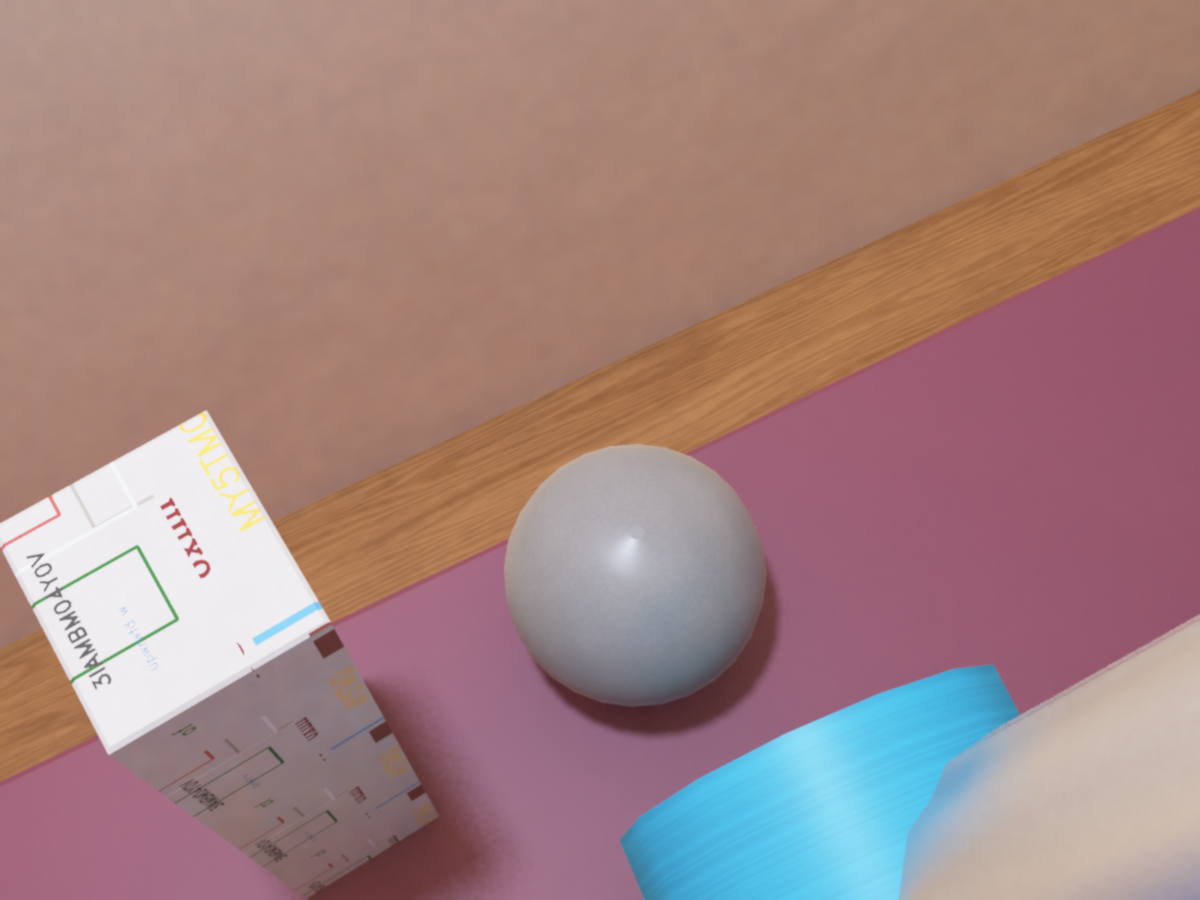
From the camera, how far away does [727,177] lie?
1.099 m

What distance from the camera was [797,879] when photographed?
11.87 inches

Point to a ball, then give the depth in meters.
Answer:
(635, 575), 0.397 meters

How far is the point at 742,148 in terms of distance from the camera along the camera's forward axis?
3.522 feet

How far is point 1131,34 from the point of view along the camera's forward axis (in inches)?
47.52

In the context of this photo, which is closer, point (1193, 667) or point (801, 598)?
point (1193, 667)

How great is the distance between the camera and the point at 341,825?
38.7 cm

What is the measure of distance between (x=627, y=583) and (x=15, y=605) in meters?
0.858

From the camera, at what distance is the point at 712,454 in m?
0.478

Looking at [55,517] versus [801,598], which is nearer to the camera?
[55,517]

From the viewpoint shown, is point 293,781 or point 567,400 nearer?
point 293,781

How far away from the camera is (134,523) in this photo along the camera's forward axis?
0.900ft

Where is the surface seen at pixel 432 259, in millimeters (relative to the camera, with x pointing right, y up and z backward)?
(-100, 114, -1007)

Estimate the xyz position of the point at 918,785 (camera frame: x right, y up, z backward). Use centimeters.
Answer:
(5.7, -6.1, -30.3)

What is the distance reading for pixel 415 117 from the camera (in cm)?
87.0

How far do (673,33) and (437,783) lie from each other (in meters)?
0.575

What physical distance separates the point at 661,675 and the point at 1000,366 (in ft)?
0.499

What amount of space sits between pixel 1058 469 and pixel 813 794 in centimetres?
20.4
